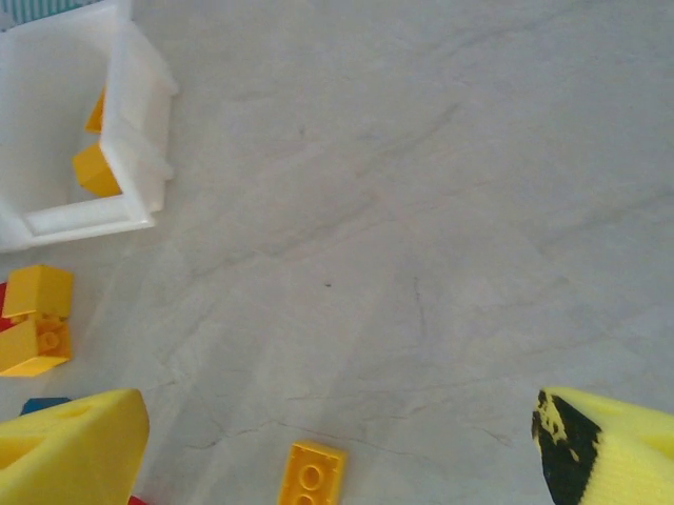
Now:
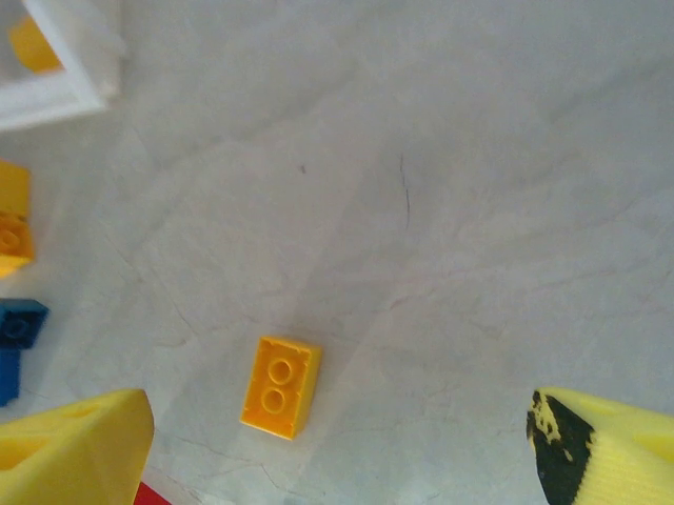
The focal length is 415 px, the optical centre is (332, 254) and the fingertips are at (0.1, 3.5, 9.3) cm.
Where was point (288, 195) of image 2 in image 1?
[314, 307]
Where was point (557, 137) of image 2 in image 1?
[547, 265]
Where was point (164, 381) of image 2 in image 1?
[193, 483]
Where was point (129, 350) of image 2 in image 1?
[159, 452]
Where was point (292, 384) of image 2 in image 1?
[321, 489]
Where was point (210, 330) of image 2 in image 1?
[239, 433]
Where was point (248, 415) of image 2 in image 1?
out of view
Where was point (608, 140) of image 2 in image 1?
[590, 269]
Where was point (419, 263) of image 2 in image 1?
[434, 373]
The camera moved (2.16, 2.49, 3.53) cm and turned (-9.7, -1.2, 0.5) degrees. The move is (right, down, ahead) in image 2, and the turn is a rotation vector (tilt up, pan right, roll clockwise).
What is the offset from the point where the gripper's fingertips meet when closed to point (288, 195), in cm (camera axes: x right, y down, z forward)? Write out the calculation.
Match in image 1: (314, 307)
Lens distortion: small
Corrected for the turn = (314, 307) rotated by (9.7, 1.2, -0.5) degrees = (323, 237)
Parallax in y = 237 - 195 = 42 px
Pixels from centre = 237 - 254 = -17 px
Depth = (focal length * move down - pixels from centre * move ahead) / parallax = (415 * 2.49 - (-17) * 3.53) / 42 = (1033.35 - (-60.01)) / 42 = 1093.36 / 42 = 26.0 cm
Right of the camera = (x - centre x) * depth / focal length = (288 - 332) * 26.0 / 415 = -2.8 cm
Down from the camera = (y - centre y) * depth / focal length = (195 - 254) * 26.0 / 415 = -3.7 cm
Offset = (right, down, depth) - fingertips = (-2.8, -3.7, 26.0) - (0.1, 3.5, 9.3) = (-2.9, -7.2, 16.7) cm
Is that point where the fingertips would close? no
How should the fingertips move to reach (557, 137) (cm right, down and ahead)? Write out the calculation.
Match in image 1: (547, 265)
Lens distortion: small
Corrected for the turn = (547, 265) rotated by (9.7, 1.2, -0.5) degrees = (560, 192)
Parallax in y = 192 - 137 = 55 px
Pixels from centre = 192 - 254 = -62 px
Depth = (focal length * move down - pixels from centre * move ahead) / parallax = (415 * 2.49 - (-62) * 3.53) / 55 = (1033.35 - (-218.86)) / 55 = 1252.21 / 55 = 22.8 cm
Right of the camera ~ 12.6 cm
Down from the camera ~ -6.5 cm
Offset = (right, down, depth) - fingertips = (12.6, -6.5, 22.8) - (0.1, 3.5, 9.3) = (12.5, -10.0, 13.5) cm
Is that point where the fingertips would close? no
